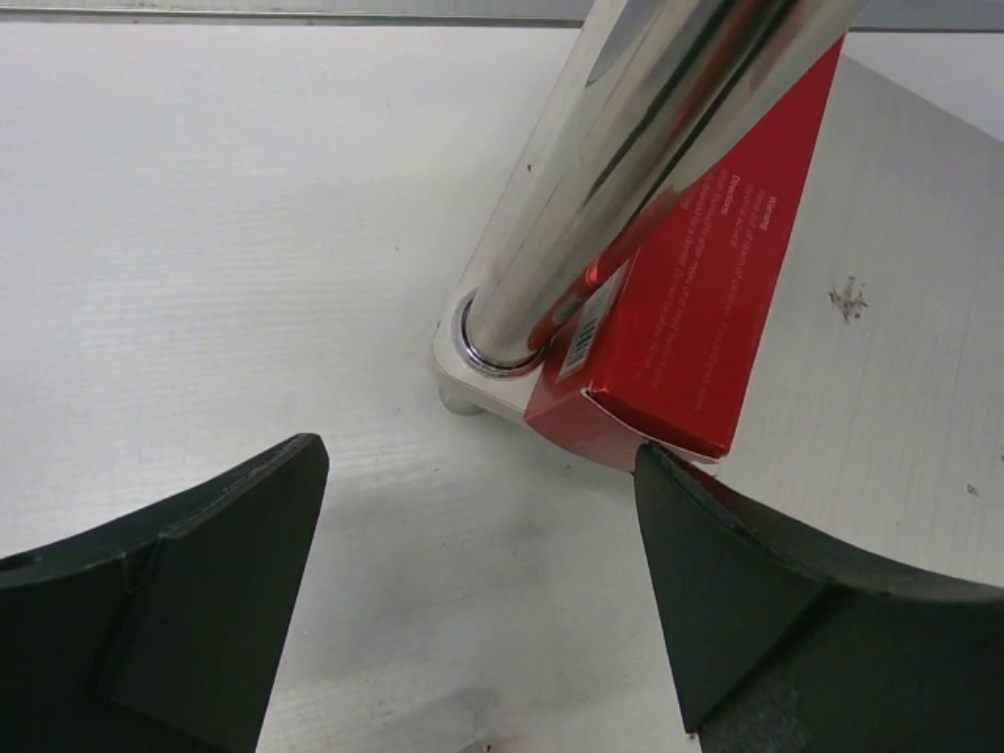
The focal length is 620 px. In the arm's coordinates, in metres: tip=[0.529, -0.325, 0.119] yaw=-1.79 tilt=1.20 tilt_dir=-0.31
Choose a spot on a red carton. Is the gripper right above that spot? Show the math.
Red carton: pixel (653, 360)
Spot straight below the gripper: (432, 498)
Error right in the picture ≈ 0.038 m
Error up in the picture ≈ 0.021 m
Picture right, in the arm's axes = (cos(yaw), sin(yaw)) = (cos(-1.79), sin(-1.79)) = (-0.217, -0.976)
Picture up, in the arm's axes = (-sin(yaw), cos(yaw)) = (0.976, -0.217)
Move = error right · picture right + error up · picture up = 0.038 · (-0.217, -0.976) + 0.021 · (0.976, -0.217) = (0.012, -0.042) m
Target = tip + move = (0.529, -0.325) + (0.012, -0.042) = (0.541, -0.367) m
Distance to move = √(0.012² + (-0.042)²) = 0.044 m
Lined up (within 0.02 m)? 0.044 ≥ 0.02, so no
